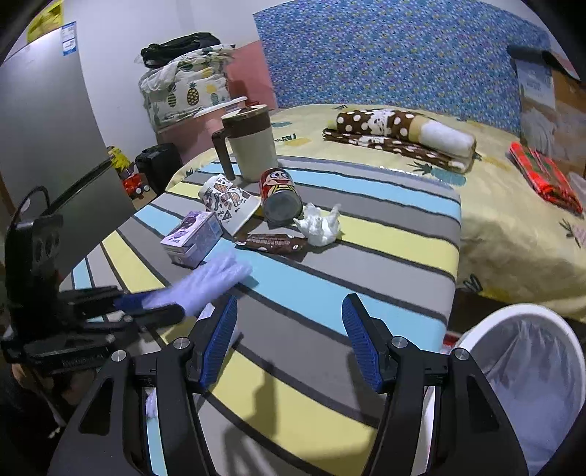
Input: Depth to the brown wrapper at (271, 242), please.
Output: Estimated at 261 millimetres.
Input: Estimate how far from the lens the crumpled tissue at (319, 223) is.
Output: I'd say 230 millimetres.
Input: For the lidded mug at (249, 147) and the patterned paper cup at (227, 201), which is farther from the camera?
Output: Probably the lidded mug.
